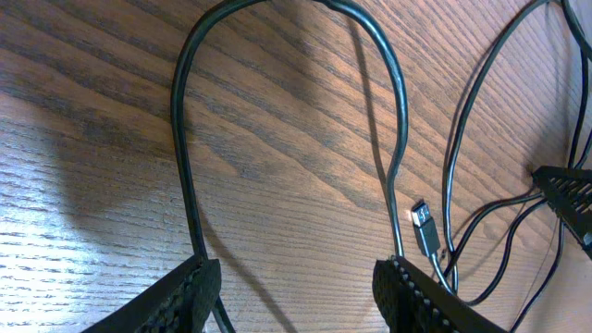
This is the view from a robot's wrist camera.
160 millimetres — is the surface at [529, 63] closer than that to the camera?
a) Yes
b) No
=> b
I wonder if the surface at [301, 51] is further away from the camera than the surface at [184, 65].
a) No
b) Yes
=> b
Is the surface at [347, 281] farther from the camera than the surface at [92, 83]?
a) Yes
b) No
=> a
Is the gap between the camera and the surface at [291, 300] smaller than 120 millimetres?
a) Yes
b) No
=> b
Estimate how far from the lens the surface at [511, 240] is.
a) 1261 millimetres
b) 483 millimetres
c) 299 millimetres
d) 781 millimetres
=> c
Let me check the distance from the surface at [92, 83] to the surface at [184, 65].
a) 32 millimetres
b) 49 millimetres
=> a
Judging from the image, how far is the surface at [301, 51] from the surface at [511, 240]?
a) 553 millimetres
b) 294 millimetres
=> b
